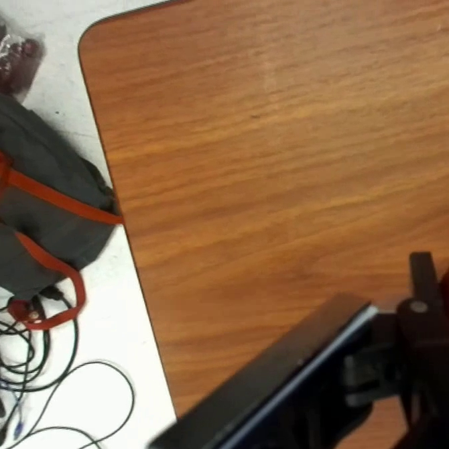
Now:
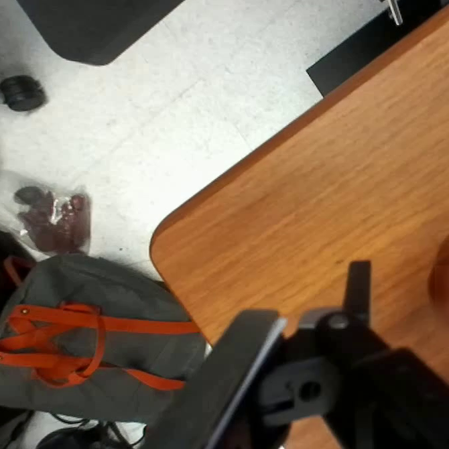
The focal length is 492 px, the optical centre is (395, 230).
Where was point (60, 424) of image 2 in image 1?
out of view
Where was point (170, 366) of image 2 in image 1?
[62, 245]
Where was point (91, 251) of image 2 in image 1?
[25, 102]
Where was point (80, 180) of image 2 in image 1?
[42, 27]
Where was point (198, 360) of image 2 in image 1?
[95, 251]
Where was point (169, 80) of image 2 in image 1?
out of view
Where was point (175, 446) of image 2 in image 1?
on the gripper
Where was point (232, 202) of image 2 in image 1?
[176, 22]
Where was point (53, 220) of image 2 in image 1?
out of view
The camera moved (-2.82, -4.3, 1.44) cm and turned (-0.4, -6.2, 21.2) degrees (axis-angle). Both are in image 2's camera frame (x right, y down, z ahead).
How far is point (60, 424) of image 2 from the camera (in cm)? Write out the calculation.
Match in image 1: out of view, so can't triangulate
Depth by eye ≈ 107.0 cm
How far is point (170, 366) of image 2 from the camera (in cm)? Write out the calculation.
Match in image 1: (62, 245)
Lens distortion: small
With the camera's turn undone = (62, 245) rotated by (0.4, 6.2, -21.2) degrees = (159, 343)
Parallax in y = 343 − 366 = -23 px
Pixels from centre = 343 − 230 = 113 px
Depth = (focal length × move down − pixels from centre × move ahead) ÷ parallax = (492 × (-4.3) − 113 × 1.44) ÷ (-23) = (-2115.6 − 162.72) ÷ (-23) = -2278.32 ÷ (-23) = 99.1 cm
